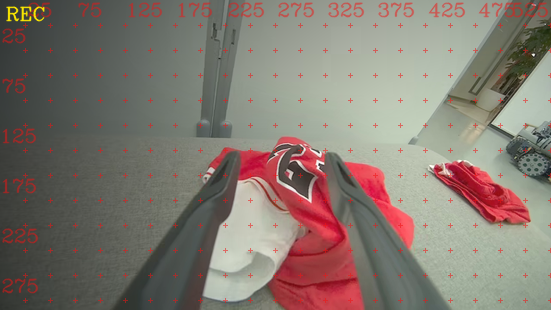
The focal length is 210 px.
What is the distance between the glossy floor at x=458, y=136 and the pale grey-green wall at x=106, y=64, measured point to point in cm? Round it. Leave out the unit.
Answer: 312
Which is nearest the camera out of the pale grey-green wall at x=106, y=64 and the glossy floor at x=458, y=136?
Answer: pale grey-green wall
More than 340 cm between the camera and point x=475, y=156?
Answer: no
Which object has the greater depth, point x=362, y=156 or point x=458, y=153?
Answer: point x=458, y=153
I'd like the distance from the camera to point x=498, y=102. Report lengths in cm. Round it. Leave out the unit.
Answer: 335
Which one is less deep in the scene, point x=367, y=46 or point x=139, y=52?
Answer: point x=139, y=52
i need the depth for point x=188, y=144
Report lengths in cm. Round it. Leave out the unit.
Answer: 33
